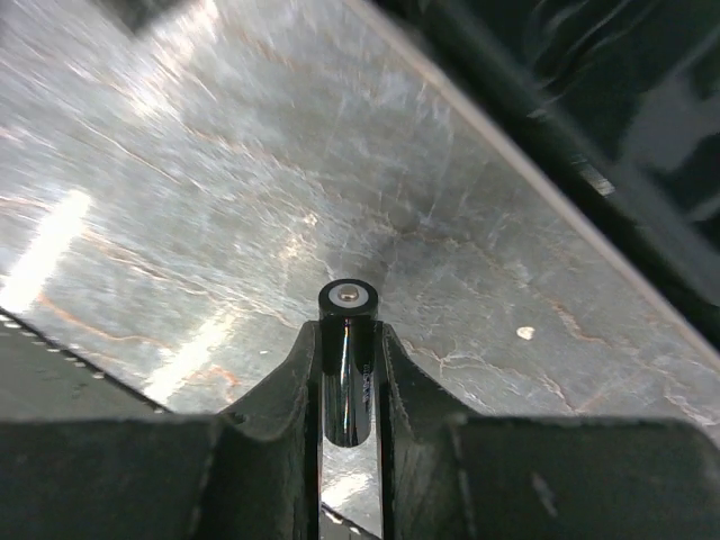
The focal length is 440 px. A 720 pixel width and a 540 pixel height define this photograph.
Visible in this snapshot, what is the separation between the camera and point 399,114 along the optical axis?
13.8cm

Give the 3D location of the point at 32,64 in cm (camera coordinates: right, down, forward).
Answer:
(-10.1, -6.4, 13.5)

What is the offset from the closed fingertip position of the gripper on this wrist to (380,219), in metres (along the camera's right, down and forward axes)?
(0.010, -0.039, 0.007)

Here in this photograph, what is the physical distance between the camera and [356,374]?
0.451 ft

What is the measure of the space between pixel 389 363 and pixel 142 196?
0.362 ft

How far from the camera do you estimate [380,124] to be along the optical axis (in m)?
0.14

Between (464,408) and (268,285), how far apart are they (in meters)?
0.11

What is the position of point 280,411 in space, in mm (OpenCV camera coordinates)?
(-14, 25, 78)

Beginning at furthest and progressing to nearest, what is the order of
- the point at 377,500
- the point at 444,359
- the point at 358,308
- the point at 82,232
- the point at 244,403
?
the point at 377,500 → the point at 444,359 → the point at 82,232 → the point at 358,308 → the point at 244,403

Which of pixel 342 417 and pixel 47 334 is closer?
pixel 342 417

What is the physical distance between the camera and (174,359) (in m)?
0.20

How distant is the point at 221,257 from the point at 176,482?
0.469 ft

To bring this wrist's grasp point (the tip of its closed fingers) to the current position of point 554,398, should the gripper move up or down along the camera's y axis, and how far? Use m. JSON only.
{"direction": "down", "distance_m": 0.037}

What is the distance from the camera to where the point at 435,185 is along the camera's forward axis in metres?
0.15

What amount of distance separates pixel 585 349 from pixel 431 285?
73 mm

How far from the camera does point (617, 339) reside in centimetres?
17.8

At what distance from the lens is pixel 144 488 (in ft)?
0.10

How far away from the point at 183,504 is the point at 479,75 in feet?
0.43

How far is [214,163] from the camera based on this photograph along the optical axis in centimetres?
14.9

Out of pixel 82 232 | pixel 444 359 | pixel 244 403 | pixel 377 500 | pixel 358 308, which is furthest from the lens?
pixel 377 500

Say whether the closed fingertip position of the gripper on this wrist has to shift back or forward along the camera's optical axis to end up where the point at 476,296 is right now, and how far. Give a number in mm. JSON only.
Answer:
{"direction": "forward", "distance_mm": 22}

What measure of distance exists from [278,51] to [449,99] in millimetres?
54

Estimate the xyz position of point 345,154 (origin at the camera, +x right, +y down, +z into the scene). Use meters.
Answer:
(-0.004, -0.038, 0.145)

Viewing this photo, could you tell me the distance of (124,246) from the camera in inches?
6.56

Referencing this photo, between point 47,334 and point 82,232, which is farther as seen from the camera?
point 47,334

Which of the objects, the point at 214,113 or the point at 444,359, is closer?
the point at 214,113

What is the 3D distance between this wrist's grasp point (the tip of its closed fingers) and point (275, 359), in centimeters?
5.7
